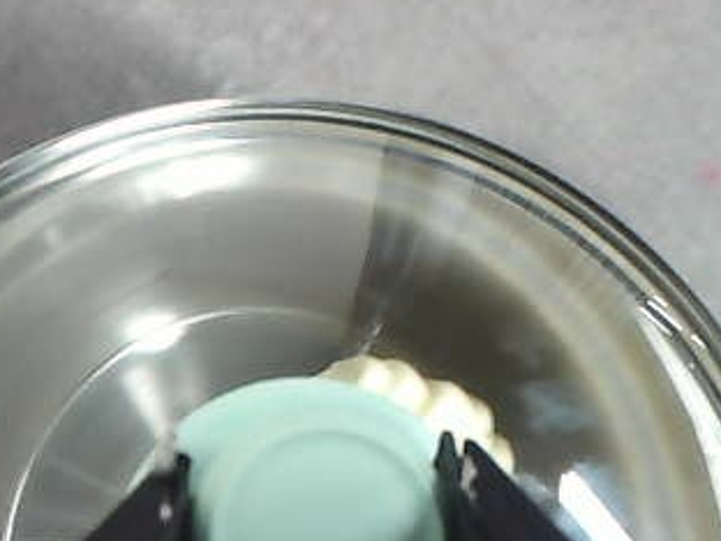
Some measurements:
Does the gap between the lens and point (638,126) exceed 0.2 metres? yes
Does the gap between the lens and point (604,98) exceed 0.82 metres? no
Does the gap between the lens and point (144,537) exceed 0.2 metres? no
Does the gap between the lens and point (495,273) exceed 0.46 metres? no
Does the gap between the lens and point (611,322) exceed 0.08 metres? yes
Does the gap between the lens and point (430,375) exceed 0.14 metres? yes
